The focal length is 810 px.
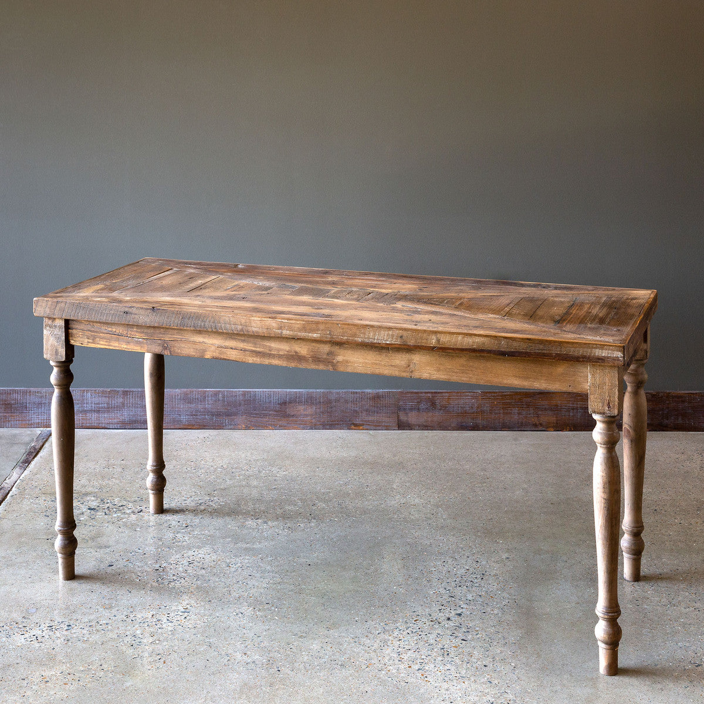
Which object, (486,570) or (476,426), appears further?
(476,426)

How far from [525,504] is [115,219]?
7.03 feet

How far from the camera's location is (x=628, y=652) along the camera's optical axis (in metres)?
2.02

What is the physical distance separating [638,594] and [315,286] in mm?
1266

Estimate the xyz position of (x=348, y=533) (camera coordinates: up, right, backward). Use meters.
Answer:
(-0.59, -0.01, -2.64)

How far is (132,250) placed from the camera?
3.63 m

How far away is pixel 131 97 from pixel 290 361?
2.01 metres

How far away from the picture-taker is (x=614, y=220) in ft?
11.5

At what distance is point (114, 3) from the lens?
11.3 ft

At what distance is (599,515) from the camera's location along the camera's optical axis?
186cm

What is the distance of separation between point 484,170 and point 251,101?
3.45 ft

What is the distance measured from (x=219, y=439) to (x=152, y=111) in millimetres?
1458

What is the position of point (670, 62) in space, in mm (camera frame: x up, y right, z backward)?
(1201, 1323, -3363)

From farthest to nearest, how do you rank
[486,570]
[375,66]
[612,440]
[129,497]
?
[375,66] → [129,497] → [486,570] → [612,440]

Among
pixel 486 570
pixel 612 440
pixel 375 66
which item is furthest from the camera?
pixel 375 66

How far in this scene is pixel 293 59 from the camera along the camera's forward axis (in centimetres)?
346

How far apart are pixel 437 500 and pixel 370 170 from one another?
4.90ft

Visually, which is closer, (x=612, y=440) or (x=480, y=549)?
(x=612, y=440)

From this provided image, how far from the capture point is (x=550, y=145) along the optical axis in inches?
136

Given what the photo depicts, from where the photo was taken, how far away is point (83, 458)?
3.30 meters

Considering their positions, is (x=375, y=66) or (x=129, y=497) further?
(x=375, y=66)

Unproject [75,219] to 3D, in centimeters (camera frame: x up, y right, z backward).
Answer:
(59, -123, -360)

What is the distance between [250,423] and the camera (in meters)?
3.67
